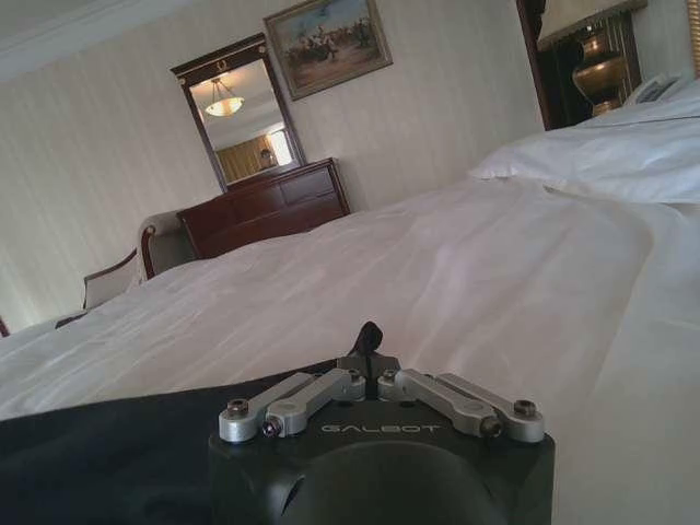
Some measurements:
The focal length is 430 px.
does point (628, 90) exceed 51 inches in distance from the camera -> Yes.
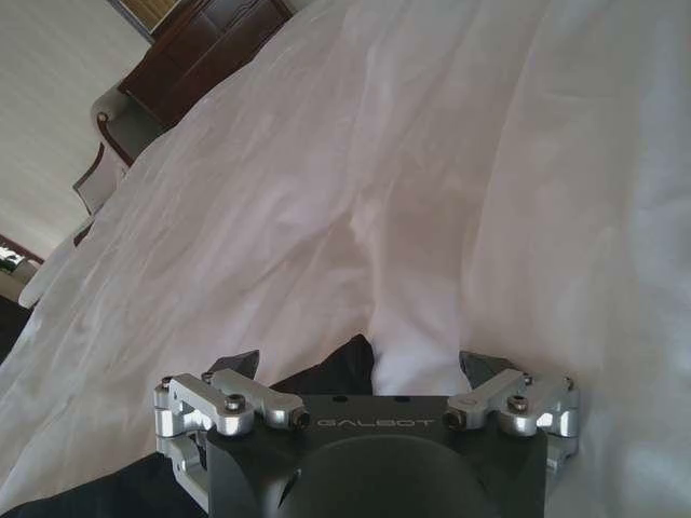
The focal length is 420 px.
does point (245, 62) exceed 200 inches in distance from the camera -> No.
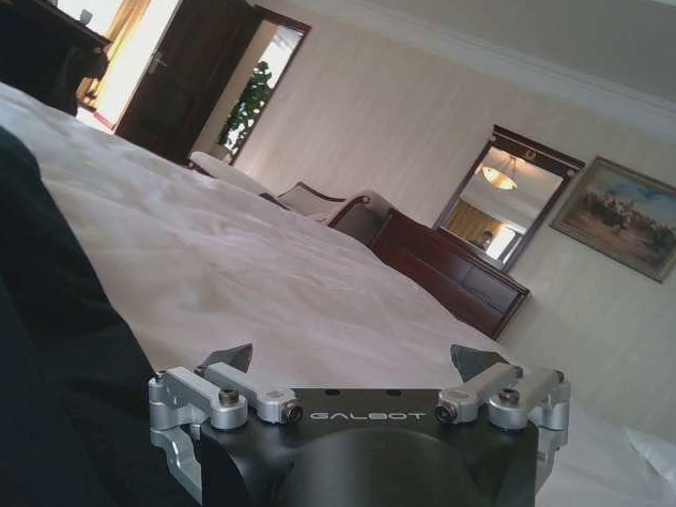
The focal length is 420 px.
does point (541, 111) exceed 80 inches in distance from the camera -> Yes.
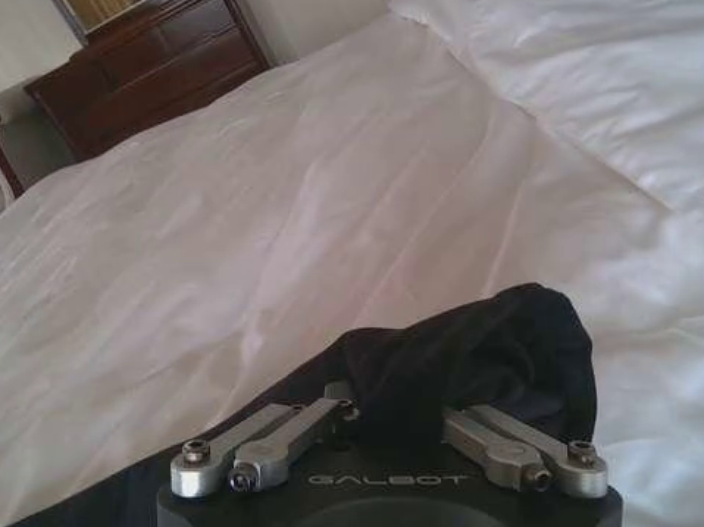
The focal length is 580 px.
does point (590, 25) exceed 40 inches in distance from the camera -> No.
